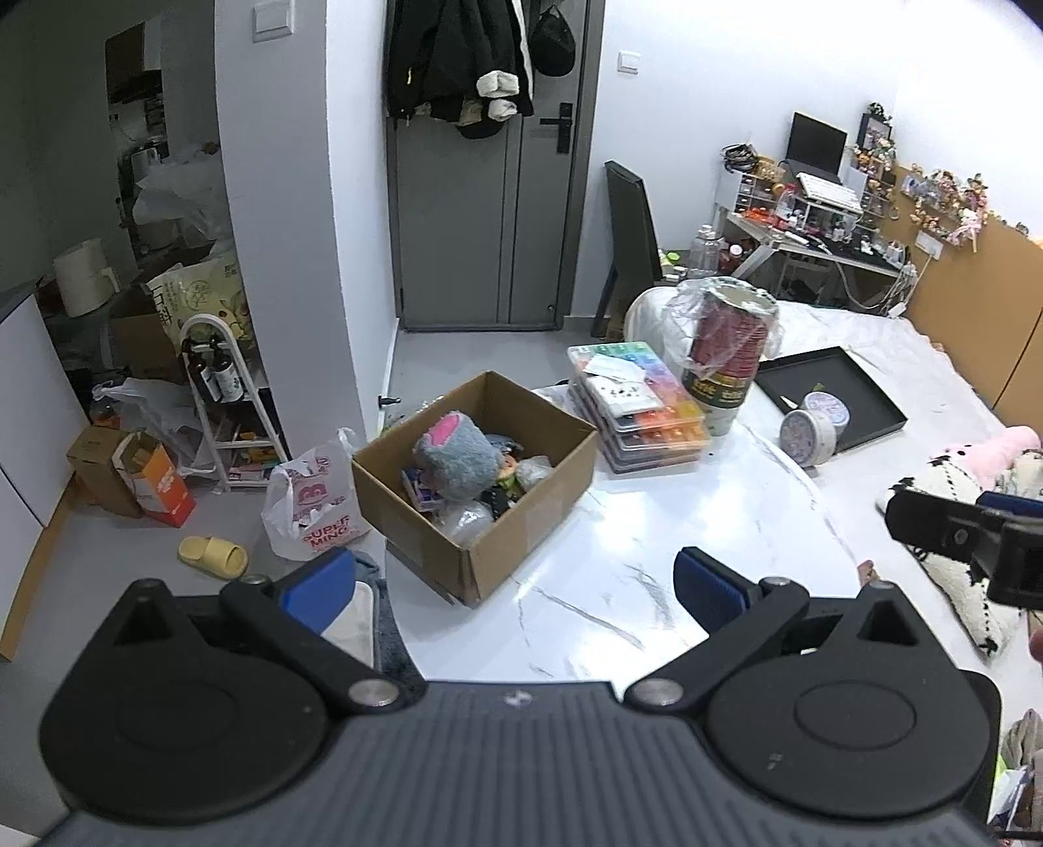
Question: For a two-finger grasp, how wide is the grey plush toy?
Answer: Around 77 mm across.

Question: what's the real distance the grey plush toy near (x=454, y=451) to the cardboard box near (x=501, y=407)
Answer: Just about 145 mm.

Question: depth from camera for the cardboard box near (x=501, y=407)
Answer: Estimated at 571 mm.

